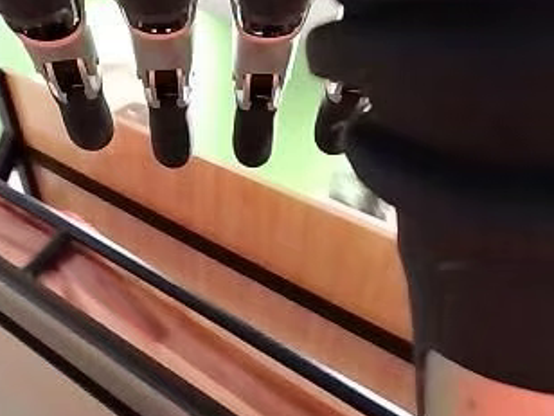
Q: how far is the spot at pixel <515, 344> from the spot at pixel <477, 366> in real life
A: about 0.008 m
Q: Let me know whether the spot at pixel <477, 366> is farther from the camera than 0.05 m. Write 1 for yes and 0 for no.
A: 1
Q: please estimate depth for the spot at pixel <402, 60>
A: about 0.057 m
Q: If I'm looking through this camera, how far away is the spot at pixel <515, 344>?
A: about 0.065 m
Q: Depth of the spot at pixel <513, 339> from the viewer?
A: about 0.065 m
